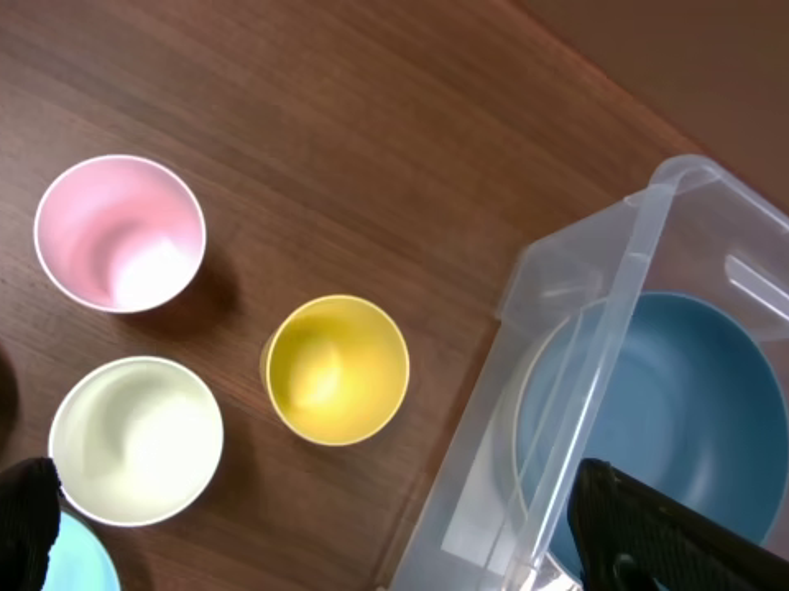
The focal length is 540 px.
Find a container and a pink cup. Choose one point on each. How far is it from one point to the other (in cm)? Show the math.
Container: at (696, 238), depth: about 32.8 cm
Pink cup: at (117, 232), depth: about 32.8 cm
Difference in the image plane: about 35.8 cm
Depth difference = 32.8 - 32.8 = 0.0 cm
Distance = sqrt(difference in the image plane^2 + depth difference^2) = sqrt(35.8^2 + 0.0^2) = 35.8 cm
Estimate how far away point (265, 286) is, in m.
0.354
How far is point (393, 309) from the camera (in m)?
0.377
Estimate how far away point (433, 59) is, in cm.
40.8
